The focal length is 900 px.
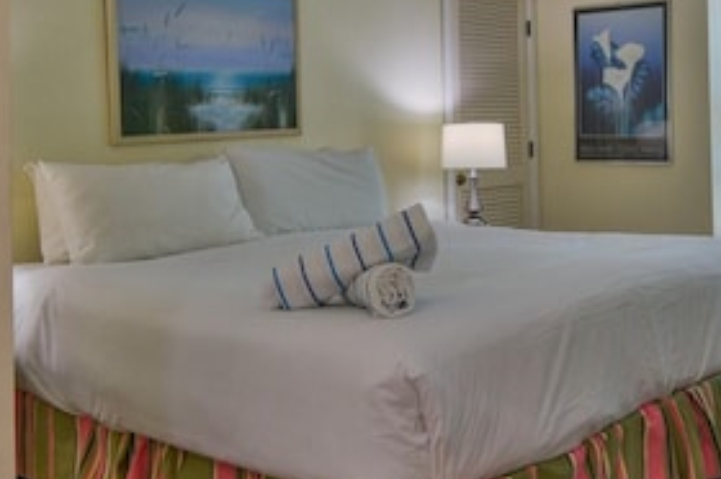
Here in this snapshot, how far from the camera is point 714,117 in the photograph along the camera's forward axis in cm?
503

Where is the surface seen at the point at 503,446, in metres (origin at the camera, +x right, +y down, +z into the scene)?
(0.34, 0.48, 2.20)

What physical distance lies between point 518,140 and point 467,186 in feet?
2.33

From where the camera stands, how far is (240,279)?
111 inches

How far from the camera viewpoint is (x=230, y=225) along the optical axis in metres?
3.57

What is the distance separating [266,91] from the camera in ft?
13.8

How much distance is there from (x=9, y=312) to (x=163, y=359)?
1.03m

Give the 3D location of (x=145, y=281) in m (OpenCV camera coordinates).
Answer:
(-0.65, 0.12, 2.82)

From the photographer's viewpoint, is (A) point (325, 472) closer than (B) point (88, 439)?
Yes

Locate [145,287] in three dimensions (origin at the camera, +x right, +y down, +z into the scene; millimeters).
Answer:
(-635, 130, 2755)

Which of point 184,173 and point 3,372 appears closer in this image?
point 3,372

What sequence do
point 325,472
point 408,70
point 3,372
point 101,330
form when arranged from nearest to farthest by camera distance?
point 3,372 < point 325,472 < point 101,330 < point 408,70

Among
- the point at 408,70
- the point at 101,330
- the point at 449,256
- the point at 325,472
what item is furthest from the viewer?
the point at 408,70

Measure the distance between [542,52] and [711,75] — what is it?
3.75 feet

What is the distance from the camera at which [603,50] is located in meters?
5.43

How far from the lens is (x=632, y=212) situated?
216 inches

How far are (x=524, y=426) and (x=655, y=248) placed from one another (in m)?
1.18

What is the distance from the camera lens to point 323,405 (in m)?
2.10

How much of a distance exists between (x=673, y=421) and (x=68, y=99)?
2493 millimetres

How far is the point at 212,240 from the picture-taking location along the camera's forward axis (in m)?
3.48

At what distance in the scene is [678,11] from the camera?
5047 millimetres

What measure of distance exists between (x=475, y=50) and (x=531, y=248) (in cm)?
236

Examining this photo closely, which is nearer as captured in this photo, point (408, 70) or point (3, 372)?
point (3, 372)
